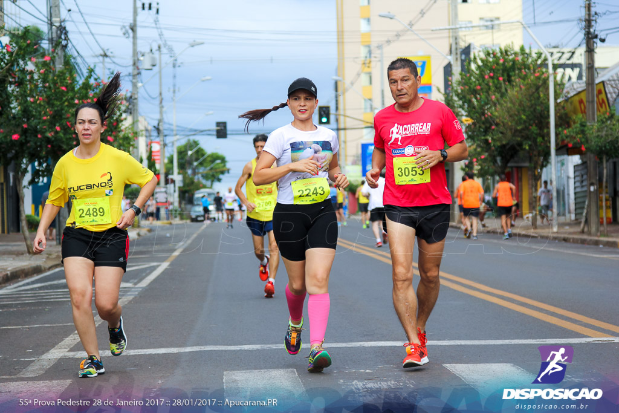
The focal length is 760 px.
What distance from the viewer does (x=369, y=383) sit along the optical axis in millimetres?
5012

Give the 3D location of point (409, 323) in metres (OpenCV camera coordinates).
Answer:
(0.73, 0.85, 5.57)

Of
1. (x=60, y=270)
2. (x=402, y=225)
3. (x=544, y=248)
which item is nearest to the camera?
(x=402, y=225)

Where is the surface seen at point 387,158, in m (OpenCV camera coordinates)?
(0.60, -0.37, 5.83)

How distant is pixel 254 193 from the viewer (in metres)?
10.5

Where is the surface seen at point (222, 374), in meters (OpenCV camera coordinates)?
(-0.61, 1.19, 5.40)

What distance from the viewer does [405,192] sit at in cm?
571

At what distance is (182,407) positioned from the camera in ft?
14.7

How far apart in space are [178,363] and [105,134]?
16.9 metres

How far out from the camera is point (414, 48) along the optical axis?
76.8 m

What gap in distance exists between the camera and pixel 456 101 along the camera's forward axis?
33.2 metres

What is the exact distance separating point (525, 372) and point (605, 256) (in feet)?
39.8

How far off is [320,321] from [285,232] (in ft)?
2.28

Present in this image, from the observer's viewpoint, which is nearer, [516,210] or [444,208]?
[444,208]

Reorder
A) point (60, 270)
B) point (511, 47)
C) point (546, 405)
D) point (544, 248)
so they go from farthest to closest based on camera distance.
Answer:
point (511, 47) > point (544, 248) > point (60, 270) > point (546, 405)

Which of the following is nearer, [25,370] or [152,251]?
[25,370]

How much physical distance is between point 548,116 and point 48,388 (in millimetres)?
25572

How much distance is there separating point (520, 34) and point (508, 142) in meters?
39.1

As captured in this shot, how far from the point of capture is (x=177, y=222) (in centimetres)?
3772

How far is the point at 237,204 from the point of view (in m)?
34.2

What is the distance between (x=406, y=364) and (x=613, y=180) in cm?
2790

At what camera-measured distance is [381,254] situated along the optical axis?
17.0m

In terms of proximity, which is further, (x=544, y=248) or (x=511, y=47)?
(x=511, y=47)
